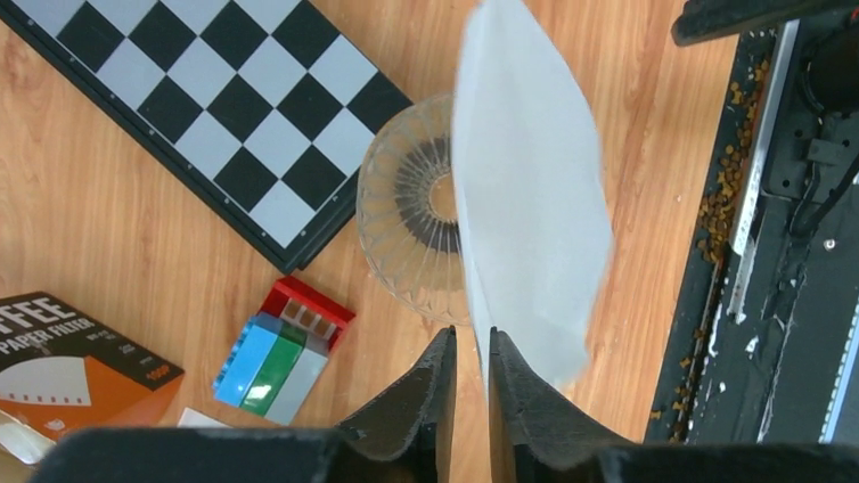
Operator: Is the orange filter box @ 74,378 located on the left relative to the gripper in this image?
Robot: yes
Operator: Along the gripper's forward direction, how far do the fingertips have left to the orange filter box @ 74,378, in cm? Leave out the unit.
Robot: 7.6
